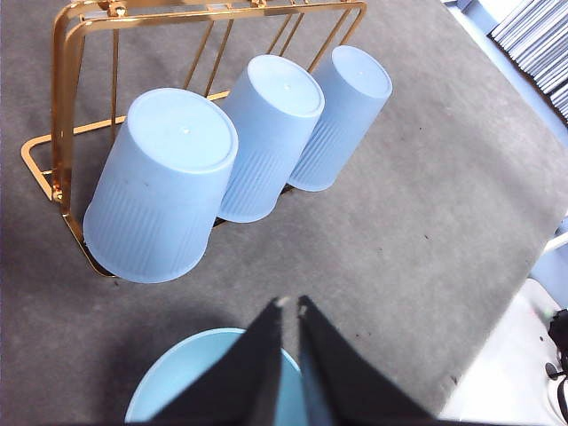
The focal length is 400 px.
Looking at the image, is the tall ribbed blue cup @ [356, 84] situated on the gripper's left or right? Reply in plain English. From the hand's current position, the tall ribbed blue cup @ [356, 84] is to the right.
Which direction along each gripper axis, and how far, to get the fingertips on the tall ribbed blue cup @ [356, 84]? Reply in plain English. The fingertips will meet the tall ribbed blue cup @ [356, 84] after a gripper-frame move of 4.8 cm right, 5.6 cm up and 20.9 cm forward.
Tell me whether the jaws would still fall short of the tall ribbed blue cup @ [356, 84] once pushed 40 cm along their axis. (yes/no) No.
